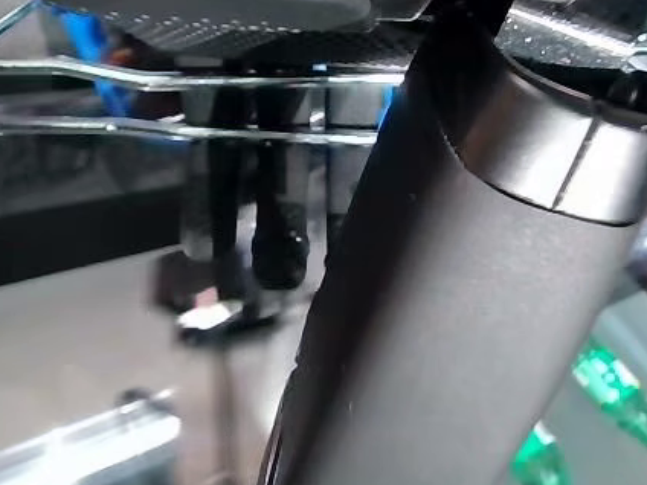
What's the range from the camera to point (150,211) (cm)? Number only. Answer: 71.7
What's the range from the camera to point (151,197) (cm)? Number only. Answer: 70.5
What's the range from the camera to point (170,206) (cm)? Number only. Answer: 72.7
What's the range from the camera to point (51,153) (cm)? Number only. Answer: 59.2
